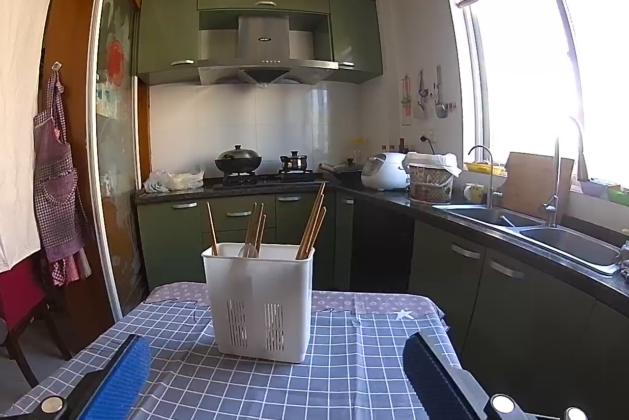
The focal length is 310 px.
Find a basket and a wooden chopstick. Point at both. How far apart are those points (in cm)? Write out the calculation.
Basket: pixel (259, 299), depth ≈ 40.5 cm
Wooden chopstick: pixel (214, 246), depth ≈ 44.6 cm
Difference across the image ≈ 9.6 cm
Depth difference = 44.6 − 40.5 = 4.1 cm
Total distance = √(difference across the image² + depth difference²) = √(9.6² + 4.1²) = 10.4 cm
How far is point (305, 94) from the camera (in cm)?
229.6
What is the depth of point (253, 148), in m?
2.351
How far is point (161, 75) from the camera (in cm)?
182.8
